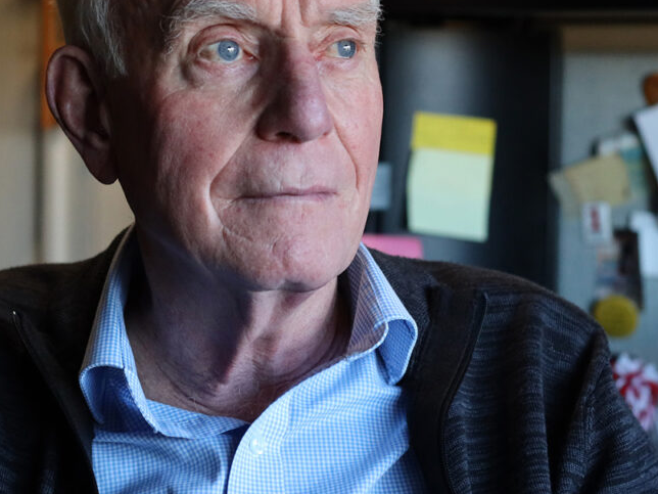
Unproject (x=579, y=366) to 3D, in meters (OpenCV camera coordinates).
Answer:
(0.21, 0.10, 1.21)

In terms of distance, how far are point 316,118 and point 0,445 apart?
15.3 inches

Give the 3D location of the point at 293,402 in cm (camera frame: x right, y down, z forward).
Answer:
(-3, 13, 118)

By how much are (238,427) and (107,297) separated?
18cm

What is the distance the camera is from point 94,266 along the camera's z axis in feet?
4.40

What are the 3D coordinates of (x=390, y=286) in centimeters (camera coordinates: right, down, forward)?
(5, 4, 125)

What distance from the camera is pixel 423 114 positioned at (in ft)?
5.83

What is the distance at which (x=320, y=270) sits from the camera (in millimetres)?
1139

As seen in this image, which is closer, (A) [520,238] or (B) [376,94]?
(B) [376,94]

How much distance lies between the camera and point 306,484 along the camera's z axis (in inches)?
45.7

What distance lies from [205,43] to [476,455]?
0.41 m

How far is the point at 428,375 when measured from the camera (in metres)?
1.19

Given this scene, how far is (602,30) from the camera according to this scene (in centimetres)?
187

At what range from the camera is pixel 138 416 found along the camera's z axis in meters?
1.18

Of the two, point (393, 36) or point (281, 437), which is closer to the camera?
point (281, 437)

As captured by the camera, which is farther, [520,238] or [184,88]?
[520,238]

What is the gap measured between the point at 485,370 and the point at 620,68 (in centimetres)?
78

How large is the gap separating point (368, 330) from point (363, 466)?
0.38 feet

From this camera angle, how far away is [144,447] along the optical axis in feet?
3.88

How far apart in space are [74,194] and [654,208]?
1.51 metres

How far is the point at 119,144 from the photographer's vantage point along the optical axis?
122cm
